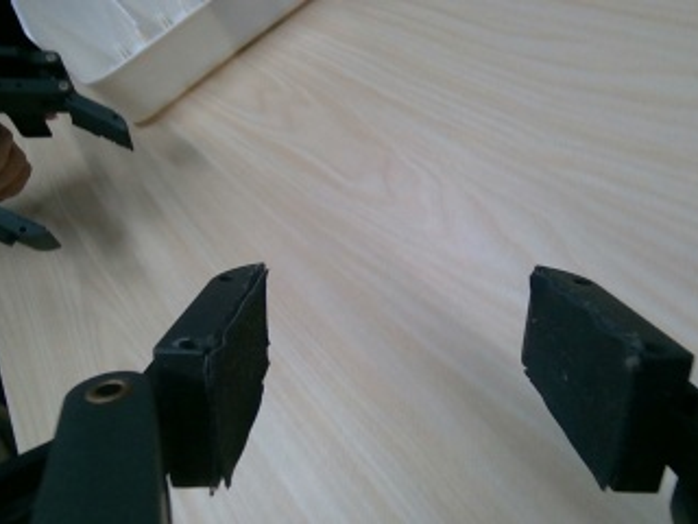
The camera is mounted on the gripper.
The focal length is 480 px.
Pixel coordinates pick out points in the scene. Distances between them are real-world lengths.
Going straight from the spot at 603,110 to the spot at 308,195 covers 15.8 cm.
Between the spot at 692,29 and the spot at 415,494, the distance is 25.7 cm.
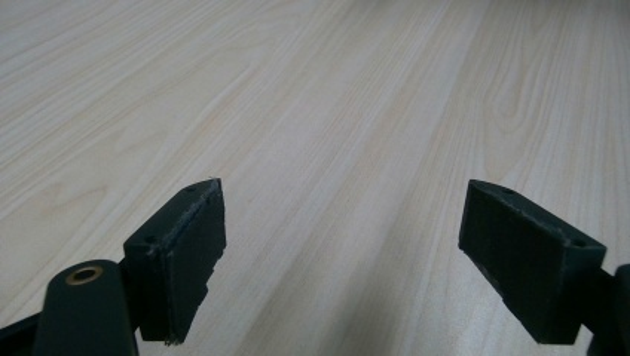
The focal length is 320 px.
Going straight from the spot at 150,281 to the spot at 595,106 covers 25.5 cm.
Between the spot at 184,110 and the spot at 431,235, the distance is 15.1 cm.
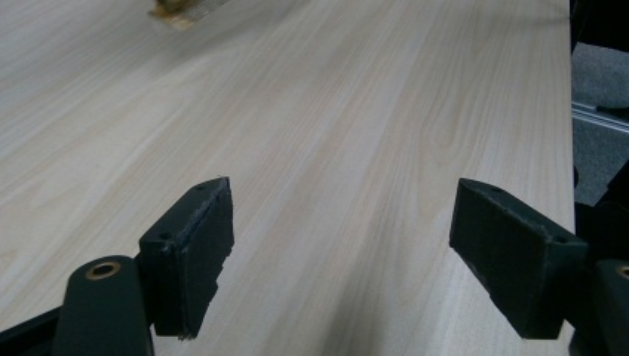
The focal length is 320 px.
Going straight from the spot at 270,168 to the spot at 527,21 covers 25.9 cm.
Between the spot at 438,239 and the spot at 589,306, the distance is 9.4 cm.
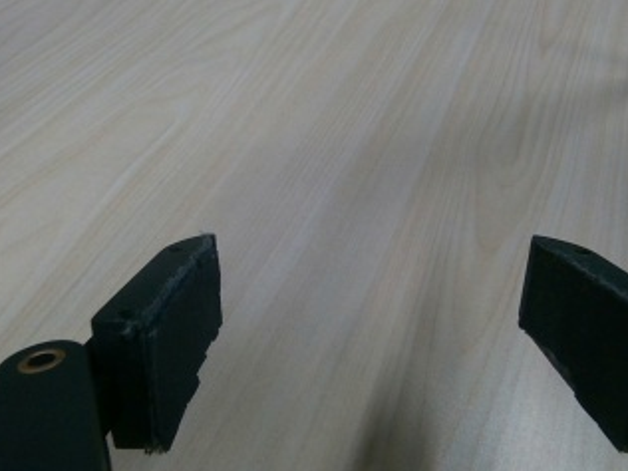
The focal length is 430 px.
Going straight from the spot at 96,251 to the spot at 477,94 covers 20.0 cm.
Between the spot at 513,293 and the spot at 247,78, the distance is 17.6 cm.
